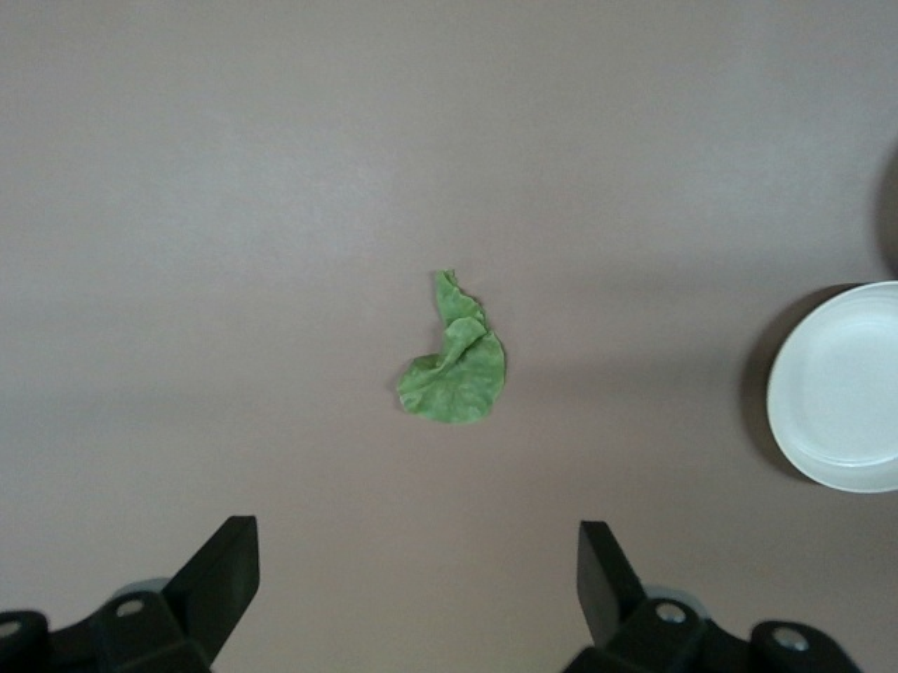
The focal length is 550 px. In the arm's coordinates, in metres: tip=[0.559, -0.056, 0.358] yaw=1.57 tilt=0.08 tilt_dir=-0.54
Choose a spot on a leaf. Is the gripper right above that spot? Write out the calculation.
Leaf: at (453, 384)
Going straight down, the gripper lands at: (458, 352)
Offset right in the image ≈ -0.006 m
Offset up in the image ≈ -0.035 m
Image right, in the arm's axes = (cos(yaw), sin(yaw)) = (cos(1.57), sin(1.57)) = (0.001, 1.000)
Image up, in the arm's axes = (-sin(yaw), cos(yaw)) = (-1.000, 0.001)
Move = offset right × image right + offset up × image up = -0.006 × (0.001, 1.000) + (-0.035) × (-1.000, 0.001) = (0.035, -0.006) m
Target = tip + move = (0.559, -0.056) + (0.035, -0.006) = (0.594, -0.062) m
Length of the move = √(0.035² + (-0.006)²) = 0.036 m
Lined up (within 0.02 m)? 0.036 ≥ 0.02, so no
